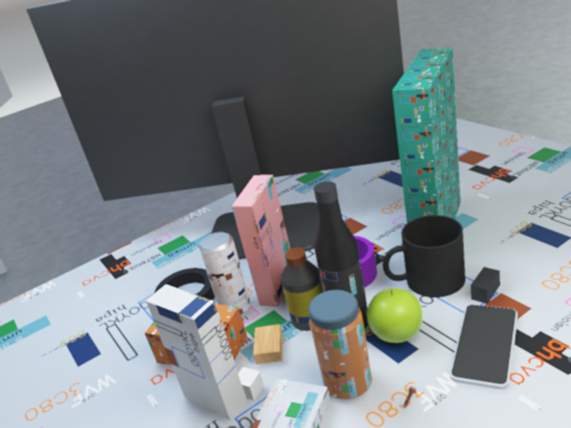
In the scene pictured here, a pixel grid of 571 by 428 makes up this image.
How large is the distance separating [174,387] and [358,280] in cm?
30.1

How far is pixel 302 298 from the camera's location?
83.5cm

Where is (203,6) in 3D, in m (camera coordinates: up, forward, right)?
(0.330, 0.920, -0.130)

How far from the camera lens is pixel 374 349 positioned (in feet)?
2.651

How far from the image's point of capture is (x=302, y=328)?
34.12 inches

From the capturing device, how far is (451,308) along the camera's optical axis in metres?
0.848

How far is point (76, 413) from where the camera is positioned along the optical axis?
2.672ft

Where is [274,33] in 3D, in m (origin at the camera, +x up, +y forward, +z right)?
(0.291, 0.932, -0.018)

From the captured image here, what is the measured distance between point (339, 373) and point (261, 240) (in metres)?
0.244

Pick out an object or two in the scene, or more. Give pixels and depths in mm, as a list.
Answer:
- jar (340, 343): 687 mm
- box (198, 349): 697 mm
- monitor (225, 92): 990 mm
- bottle (300, 286): 825 mm

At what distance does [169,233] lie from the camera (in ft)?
3.970

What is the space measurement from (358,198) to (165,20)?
1.662 feet

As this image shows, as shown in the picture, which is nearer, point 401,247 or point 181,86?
point 401,247

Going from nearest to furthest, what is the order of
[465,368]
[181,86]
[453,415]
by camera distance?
[453,415], [465,368], [181,86]

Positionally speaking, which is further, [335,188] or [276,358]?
[276,358]

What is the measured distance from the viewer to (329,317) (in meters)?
0.679

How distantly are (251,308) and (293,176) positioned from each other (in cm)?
46.1

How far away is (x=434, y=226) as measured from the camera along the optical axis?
2.988 ft
